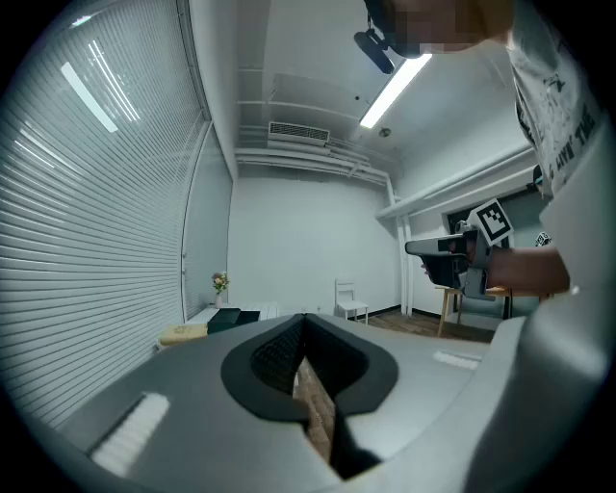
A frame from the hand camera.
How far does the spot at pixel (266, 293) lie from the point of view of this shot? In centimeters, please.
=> around 212.9 cm
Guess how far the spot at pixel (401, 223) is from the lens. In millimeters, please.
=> around 2662 mm
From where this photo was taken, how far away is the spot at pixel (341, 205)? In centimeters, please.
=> around 273.6 cm
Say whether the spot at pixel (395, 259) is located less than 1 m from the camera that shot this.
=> no
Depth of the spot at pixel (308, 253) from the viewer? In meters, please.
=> around 2.412 m
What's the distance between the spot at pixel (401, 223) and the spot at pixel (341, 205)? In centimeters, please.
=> around 133.0 cm
